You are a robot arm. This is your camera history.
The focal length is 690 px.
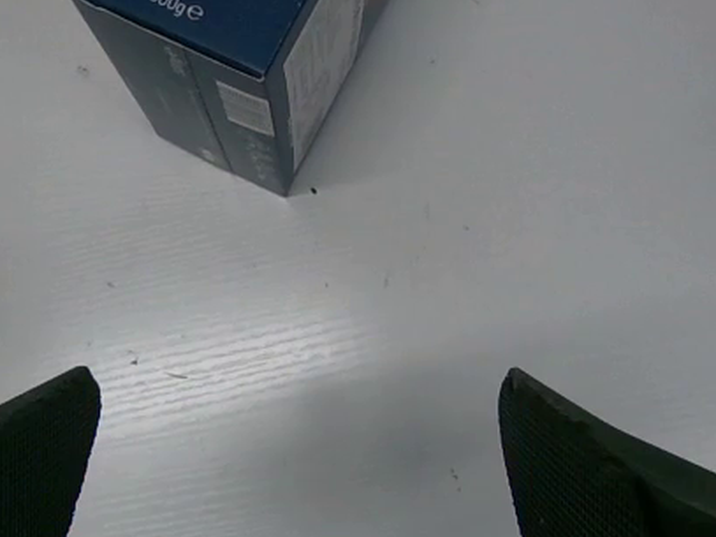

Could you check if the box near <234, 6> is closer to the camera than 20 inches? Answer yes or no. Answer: yes
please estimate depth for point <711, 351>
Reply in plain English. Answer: Along the camera's viewing axis, point <711, 351> is 14.2 inches out.
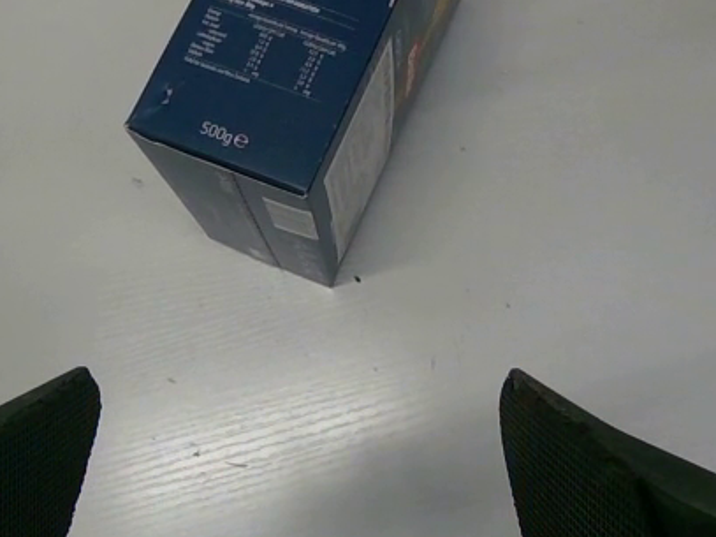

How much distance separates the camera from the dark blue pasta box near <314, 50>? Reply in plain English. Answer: From the lens, the dark blue pasta box near <314, 50> is about 10.2 inches away.
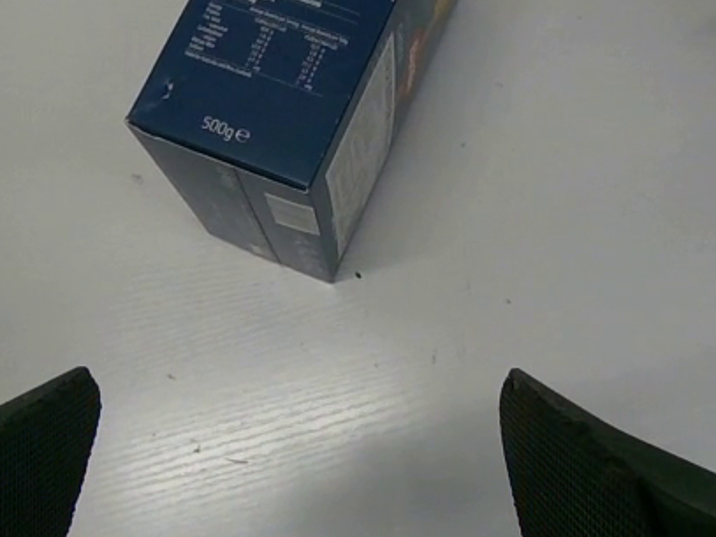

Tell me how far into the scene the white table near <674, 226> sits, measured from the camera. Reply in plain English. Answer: In this image, the depth of the white table near <674, 226> is roughly 15.1 inches.
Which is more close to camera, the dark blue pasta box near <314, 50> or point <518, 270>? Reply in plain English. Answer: The nearer to the camera, of the dark blue pasta box near <314, 50> and point <518, 270>, is the dark blue pasta box near <314, 50>.
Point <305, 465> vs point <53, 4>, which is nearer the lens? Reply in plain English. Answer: When point <305, 465> and point <53, 4> are compared by distance to the camera, the closer is point <305, 465>.
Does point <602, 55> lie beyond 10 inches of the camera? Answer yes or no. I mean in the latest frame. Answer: yes
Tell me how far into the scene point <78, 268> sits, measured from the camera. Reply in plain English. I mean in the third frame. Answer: Point <78, 268> has a depth from the camera of 15.0 inches.
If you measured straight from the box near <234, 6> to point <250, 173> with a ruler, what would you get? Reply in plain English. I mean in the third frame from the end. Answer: The segment joining the box near <234, 6> and point <250, 173> has a length of 4.7 inches.
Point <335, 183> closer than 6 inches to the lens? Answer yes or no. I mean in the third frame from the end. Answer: no
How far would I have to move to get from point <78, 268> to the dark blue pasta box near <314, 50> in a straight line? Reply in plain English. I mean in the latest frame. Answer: The segment joining point <78, 268> and the dark blue pasta box near <314, 50> has a length of 8.0 inches.
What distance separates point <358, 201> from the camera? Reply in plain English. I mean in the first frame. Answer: The z-distance from the camera to point <358, 201> is 14.3 inches.
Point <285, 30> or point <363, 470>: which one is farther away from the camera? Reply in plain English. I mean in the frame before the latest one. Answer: Ranking point <285, 30> and point <363, 470> by depth, the farther comes out as point <363, 470>.
